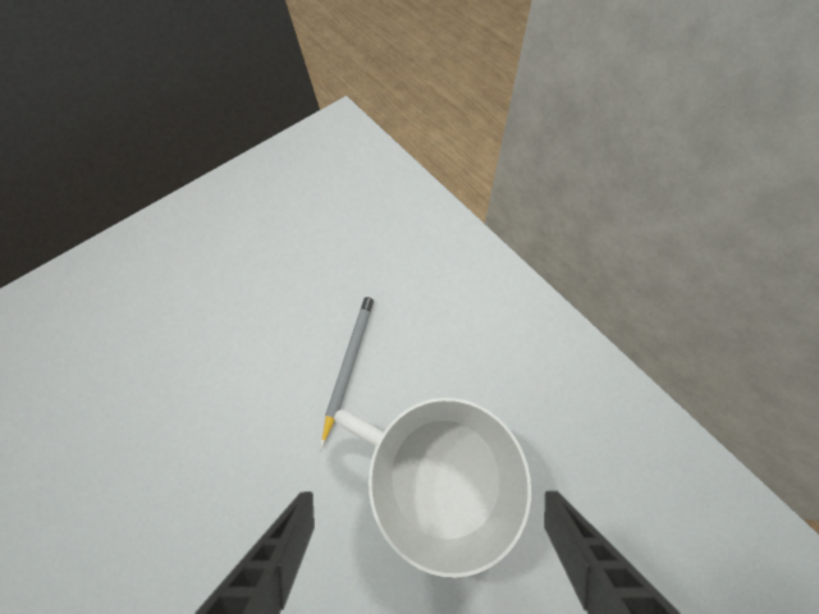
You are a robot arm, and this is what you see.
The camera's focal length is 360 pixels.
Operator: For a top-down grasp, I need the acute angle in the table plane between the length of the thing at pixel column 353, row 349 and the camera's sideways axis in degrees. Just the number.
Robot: 76
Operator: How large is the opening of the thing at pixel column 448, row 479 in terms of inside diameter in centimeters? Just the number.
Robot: 8.6
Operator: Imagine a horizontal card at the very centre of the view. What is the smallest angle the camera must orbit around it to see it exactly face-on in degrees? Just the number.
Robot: 24
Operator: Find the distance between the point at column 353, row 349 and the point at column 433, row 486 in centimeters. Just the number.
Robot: 11.9
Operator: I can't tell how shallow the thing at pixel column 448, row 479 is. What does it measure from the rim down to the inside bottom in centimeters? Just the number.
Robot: 6.4
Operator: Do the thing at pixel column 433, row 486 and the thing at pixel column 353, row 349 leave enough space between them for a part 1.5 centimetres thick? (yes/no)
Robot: Yes.
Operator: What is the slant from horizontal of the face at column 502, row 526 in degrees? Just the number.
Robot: 86
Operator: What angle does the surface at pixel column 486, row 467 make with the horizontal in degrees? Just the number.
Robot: 0
